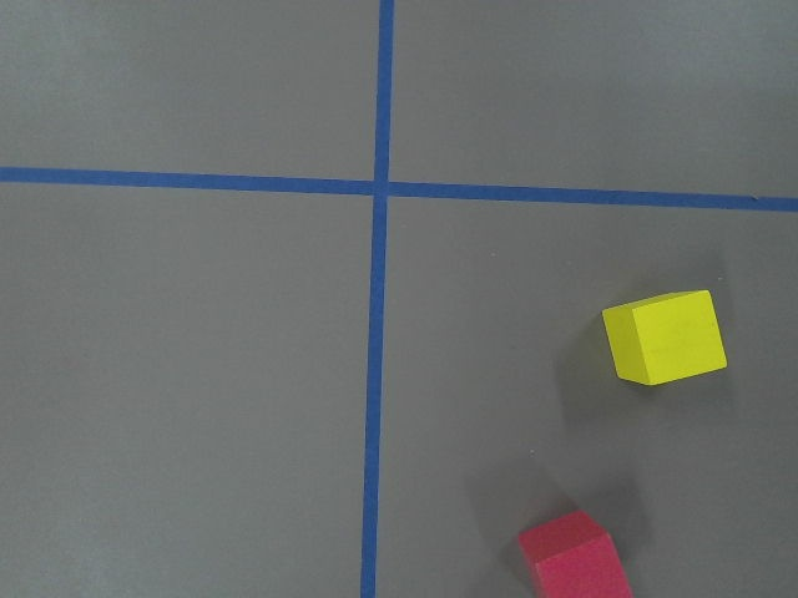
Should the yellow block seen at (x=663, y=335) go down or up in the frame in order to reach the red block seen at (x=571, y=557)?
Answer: Down.
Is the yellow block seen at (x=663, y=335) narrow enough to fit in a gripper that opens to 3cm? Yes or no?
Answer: No.
